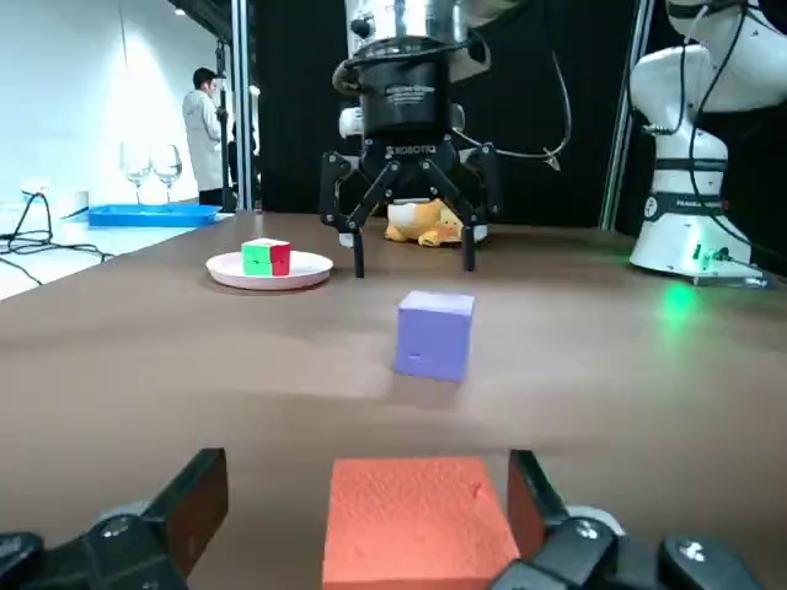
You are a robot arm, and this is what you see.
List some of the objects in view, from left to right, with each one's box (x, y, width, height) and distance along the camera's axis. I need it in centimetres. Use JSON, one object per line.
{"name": "blue plastic tray", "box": [87, 204, 134, 23], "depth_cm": 120.3}
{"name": "wine glass", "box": [121, 144, 30, 60], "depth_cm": 129.4}
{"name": "wine glass", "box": [152, 145, 31, 58], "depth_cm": 131.9}
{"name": "pink plate", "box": [207, 251, 126, 39], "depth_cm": 73.5}
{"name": "green and red cube", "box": [242, 238, 49, 39], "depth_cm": 66.9}
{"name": "orange block", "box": [322, 458, 197, 132], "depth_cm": 15.7}
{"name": "yellow plush toy", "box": [385, 199, 102, 48], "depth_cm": 103.4}
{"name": "purple cube", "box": [396, 291, 79, 91], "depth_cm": 39.7}

